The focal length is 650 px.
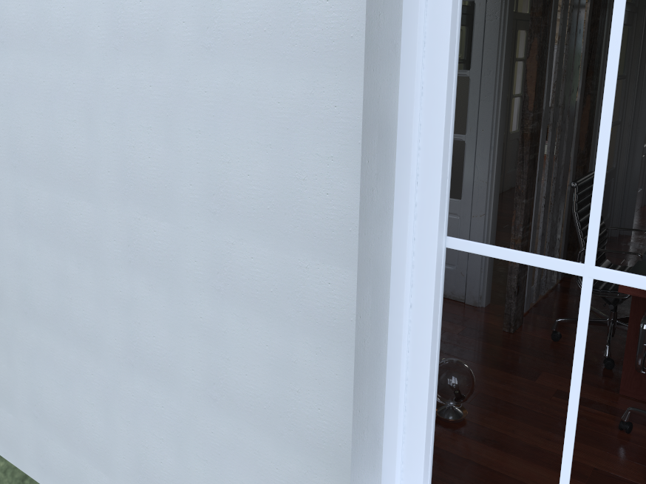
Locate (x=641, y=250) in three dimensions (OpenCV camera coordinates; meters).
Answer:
(2.86, 0.08, 5.94)

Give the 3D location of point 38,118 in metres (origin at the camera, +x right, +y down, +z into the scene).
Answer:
(-0.98, -0.42, 2.22)

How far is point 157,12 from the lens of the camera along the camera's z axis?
176cm

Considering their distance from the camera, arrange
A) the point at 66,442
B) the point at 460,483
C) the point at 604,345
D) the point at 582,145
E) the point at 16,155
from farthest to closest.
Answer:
the point at 582,145, the point at 604,345, the point at 460,483, the point at 66,442, the point at 16,155

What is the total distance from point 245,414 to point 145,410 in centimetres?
47

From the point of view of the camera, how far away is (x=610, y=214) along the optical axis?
625cm

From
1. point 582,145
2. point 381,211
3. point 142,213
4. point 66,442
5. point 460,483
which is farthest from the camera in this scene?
point 582,145

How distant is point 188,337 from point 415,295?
0.90 m

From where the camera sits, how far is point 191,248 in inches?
74.6

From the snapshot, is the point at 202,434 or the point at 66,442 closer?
the point at 202,434

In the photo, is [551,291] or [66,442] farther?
[551,291]

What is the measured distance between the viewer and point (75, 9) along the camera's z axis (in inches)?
77.4

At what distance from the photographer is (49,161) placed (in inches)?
87.8

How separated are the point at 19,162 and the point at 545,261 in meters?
1.92

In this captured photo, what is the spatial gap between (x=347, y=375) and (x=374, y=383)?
29 cm

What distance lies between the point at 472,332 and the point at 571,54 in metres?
1.99

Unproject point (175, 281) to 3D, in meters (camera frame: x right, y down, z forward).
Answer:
(-0.44, 0.12, 1.97)

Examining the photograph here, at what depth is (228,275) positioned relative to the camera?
1.83m

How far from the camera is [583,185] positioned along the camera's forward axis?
12.6ft

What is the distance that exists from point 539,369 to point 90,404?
8.13 ft

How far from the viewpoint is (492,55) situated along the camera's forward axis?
412 centimetres

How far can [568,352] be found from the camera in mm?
3981

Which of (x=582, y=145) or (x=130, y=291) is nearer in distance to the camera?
(x=130, y=291)
